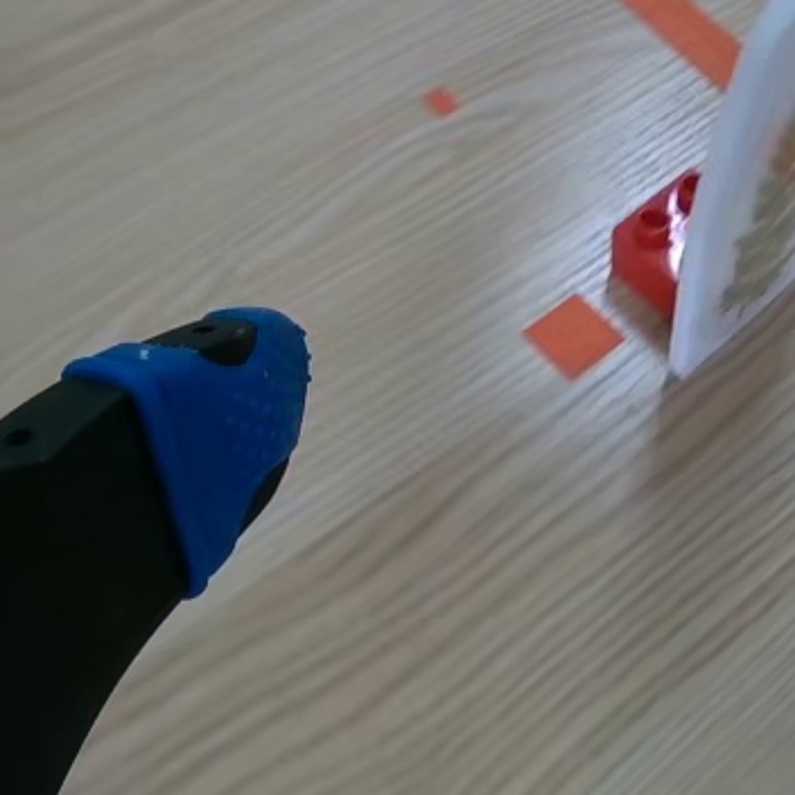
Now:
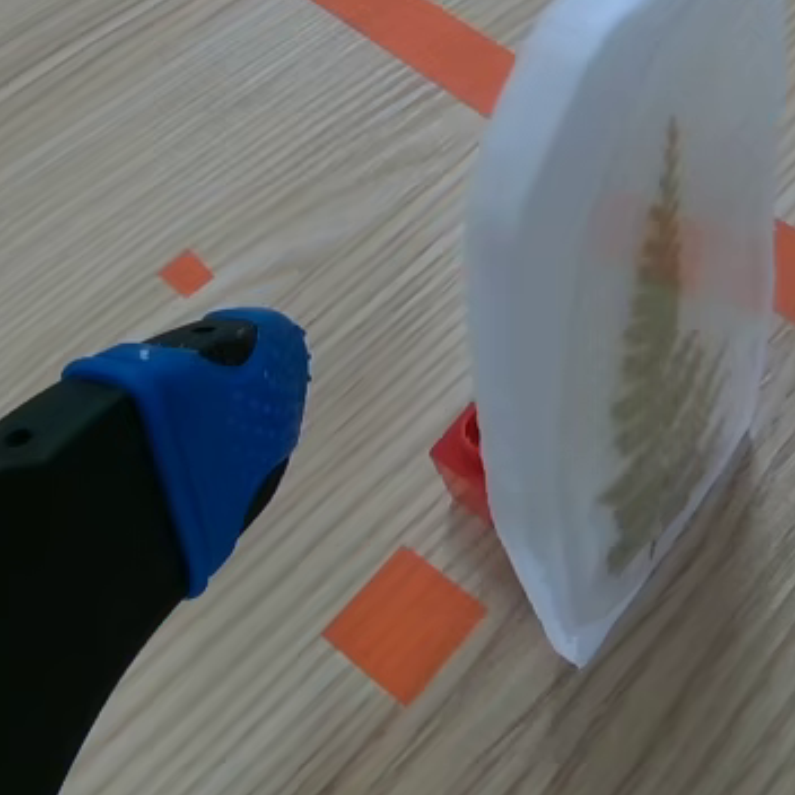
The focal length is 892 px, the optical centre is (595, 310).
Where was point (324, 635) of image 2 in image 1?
[523, 334]
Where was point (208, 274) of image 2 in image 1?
[457, 106]
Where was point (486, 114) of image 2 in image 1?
[655, 34]
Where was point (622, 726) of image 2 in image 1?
[702, 415]
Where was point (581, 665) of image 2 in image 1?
[682, 377]
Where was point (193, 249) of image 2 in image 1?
[447, 87]
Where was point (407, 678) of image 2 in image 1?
[573, 366]
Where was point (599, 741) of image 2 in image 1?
[687, 421]
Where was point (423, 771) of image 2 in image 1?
[578, 417]
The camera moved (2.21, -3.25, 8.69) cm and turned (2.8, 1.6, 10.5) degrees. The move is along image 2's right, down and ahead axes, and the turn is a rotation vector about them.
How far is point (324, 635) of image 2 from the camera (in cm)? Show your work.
In image 1: (523, 334)
Lens distortion: small
Corrected for the turn = (523, 334) rotated by (-2.8, -1.6, -10.5) degrees = (507, 393)
Disparity in y = 393 - 635 = -242 px
Pixels from centre = 393 - 310 = 83 px
Depth = (focal length · move down - pixels from centre · move ahead) / disparity = (892 · (-3.25) - 83 · 8.69) / (-242) = (-2899 - 721.27) / (-242) = -3620.27 / (-242) = 15.0 cm
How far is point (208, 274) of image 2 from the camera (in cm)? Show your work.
In image 1: (457, 106)
Lens distortion: small
Corrected for the turn = (457, 106) rotated by (-2.8, -1.6, -10.5) degrees = (402, 181)
Disparity in x = 402 - 208 = 194 px
Pixels from centre = 402 - 595 = -193 px
Depth = (focal length · move right - pixels from centre · move ahead) / disparity = (892 · 2.21 - (-193) · 8.69) / 194 = (1971.32 - (-1677.17)) / 194 = 3648.49 / 194 = 18.8 cm
